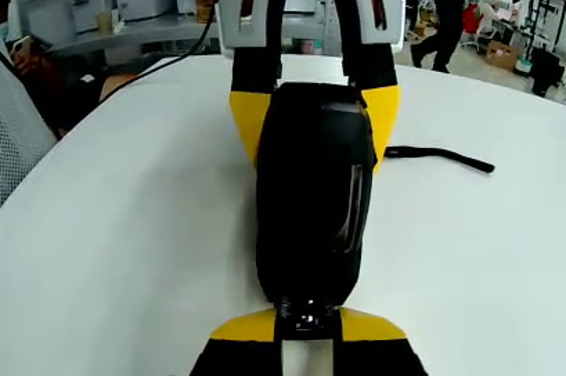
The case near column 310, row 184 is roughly 4 centimeters across.
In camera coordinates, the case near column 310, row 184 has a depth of 10 centimeters.
